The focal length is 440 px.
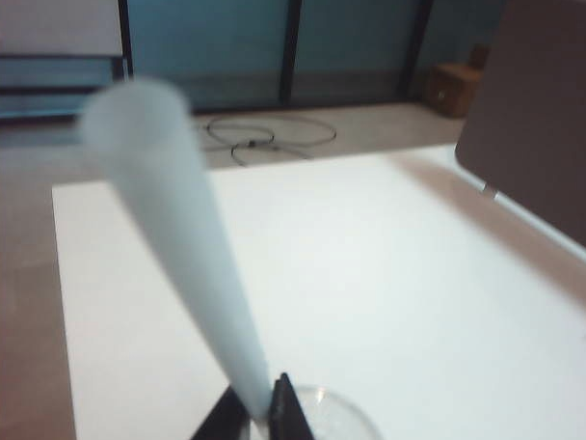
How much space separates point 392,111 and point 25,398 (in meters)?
2.92

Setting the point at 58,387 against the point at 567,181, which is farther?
the point at 58,387

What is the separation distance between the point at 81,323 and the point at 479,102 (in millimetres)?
689

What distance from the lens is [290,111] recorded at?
10.103ft

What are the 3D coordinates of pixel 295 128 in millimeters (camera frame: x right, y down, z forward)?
(16, -592, 2846)

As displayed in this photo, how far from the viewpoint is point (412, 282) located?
57.2 centimetres

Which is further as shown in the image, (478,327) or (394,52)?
(394,52)

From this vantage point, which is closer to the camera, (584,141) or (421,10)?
(584,141)

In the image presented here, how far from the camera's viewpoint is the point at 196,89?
2.69 metres

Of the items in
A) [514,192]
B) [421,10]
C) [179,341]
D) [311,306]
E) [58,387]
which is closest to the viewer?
[179,341]

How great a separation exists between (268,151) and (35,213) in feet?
3.98

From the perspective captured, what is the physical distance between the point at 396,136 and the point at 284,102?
2.608 feet

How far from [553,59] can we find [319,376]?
1.791 feet

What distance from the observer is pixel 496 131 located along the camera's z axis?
0.74m

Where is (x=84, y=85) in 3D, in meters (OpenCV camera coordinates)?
(-1.100, -0.710, 2.355)

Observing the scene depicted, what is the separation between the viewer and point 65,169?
2147mm

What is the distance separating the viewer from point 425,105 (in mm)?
3542

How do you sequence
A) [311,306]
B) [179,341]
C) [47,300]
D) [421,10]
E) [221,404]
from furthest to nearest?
[421,10] → [47,300] → [311,306] → [179,341] → [221,404]

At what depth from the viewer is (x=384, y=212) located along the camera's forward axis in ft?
2.33

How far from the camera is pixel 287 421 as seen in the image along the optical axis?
0.267 ft

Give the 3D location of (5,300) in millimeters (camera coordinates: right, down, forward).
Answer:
(-924, 259, 1438)

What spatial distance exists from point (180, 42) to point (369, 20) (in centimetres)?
127.7

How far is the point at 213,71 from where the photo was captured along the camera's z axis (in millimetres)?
2675
